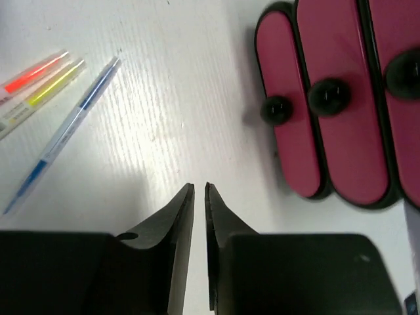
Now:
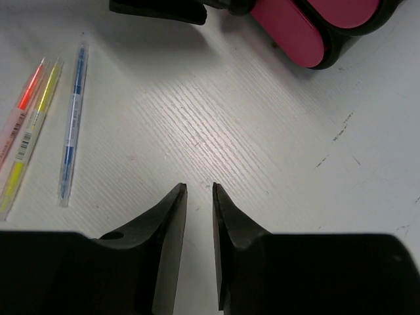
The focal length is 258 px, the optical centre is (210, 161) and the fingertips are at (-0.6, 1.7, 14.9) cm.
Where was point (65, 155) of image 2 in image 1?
[33, 168]
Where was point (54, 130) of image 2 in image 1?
[34, 133]
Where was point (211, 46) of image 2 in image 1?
[229, 128]
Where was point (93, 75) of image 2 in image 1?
[110, 96]
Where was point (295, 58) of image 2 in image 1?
[288, 177]
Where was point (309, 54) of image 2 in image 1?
[302, 183]
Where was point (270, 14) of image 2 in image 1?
[289, 137]
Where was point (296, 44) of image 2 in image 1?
[296, 170]
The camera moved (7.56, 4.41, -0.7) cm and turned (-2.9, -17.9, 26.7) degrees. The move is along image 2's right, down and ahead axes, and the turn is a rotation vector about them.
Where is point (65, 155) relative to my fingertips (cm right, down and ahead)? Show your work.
Match in image 1: (33, 168)
Lens distortion: small
Corrected for the turn = (33, 168) rotated by (2.9, 17.9, -26.7) degrees = (147, 206)
Parallax in x = 147 - 65 = 82 px
Pixels from centre = 147 - 210 = -63 px
Depth = (focal length * move right - pixels from centre * move ahead) / parallax = (258 * 7.56 - (-63) * (-0.7)) / 82 = (1950.48 - 44.1) / 82 = 1906.38 / 82 = 23.2 cm
Right of the camera = (x - centre x) * depth / focal length = (65 - 210) * 23.2 / 258 = -13.0 cm
Down from the camera = (y - centre y) * depth / focal length = (155 - 161) * 23.2 / 258 = -0.5 cm
From the fingertips = (right, down, depth) - fingertips = (-13.0, -0.5, 23.2) - (-0.6, 1.7, 14.9) = (-12.4, -2.2, 8.3) cm
Is that point where the fingertips would close? no
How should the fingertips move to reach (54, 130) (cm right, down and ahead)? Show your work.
Match in image 1: (34, 133)
Lens distortion: small
Corrected for the turn = (34, 133) rotated by (2.9, 17.9, -26.7) degrees = (134, 179)
Parallax in x = 134 - 54 = 80 px
Pixels from centre = 134 - 210 = -76 px
Depth = (focal length * move right - pixels from centre * move ahead) / parallax = (258 * 7.56 - (-76) * (-0.7)) / 80 = (1950.48 - 53.2) / 80 = 1897.28 / 80 = 23.7 cm
Right of the camera: about -14.5 cm
Down from the camera: about -2.9 cm
From the fingertips = (right, down, depth) - fingertips = (-14.5, -2.9, 23.7) - (-0.6, 1.7, 14.9) = (-13.9, -4.6, 8.8) cm
Is that point where the fingertips would close? no
